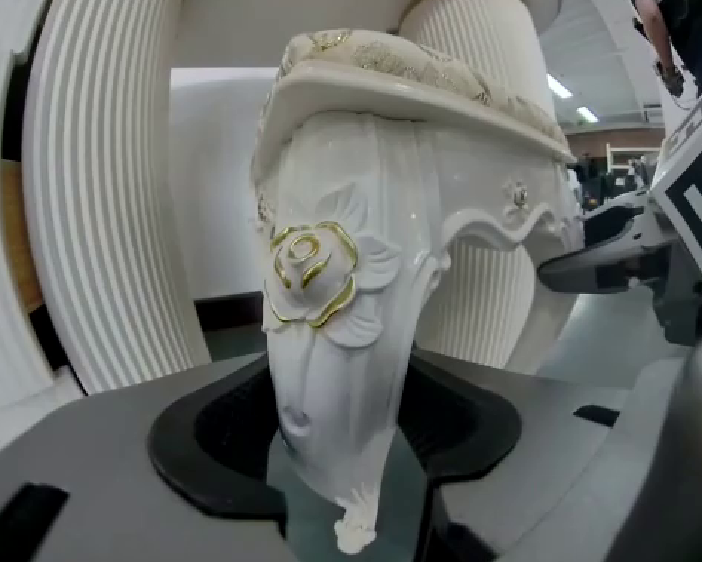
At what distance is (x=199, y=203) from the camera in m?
0.353

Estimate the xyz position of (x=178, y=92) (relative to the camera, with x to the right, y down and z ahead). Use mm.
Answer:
(-317, -340, 253)

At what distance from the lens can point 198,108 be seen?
0.297 m

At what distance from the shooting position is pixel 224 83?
32.8cm

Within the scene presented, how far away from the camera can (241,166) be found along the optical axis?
420mm

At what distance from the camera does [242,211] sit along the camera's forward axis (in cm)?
45.8

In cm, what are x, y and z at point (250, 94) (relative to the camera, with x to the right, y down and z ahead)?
(-22.2, -41.5, 36.5)

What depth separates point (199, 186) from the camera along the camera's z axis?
13.48 inches

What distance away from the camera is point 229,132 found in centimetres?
37.6

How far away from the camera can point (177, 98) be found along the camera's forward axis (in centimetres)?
25.6

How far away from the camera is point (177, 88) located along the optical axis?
0.247m
